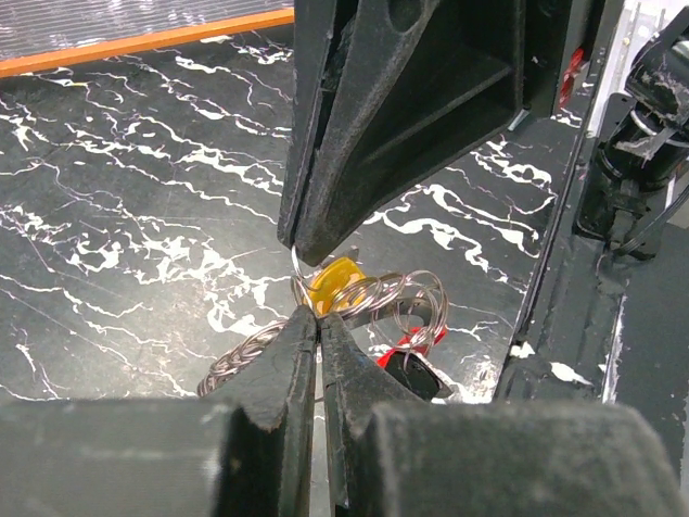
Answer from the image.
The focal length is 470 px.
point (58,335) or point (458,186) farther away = point (458,186)
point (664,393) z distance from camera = 0.344 meters
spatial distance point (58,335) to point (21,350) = 0.027 meters
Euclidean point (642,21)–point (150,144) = 0.592 meters
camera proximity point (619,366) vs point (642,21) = point (619,366)
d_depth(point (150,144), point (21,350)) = 0.111 meters
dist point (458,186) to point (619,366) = 0.196 meters
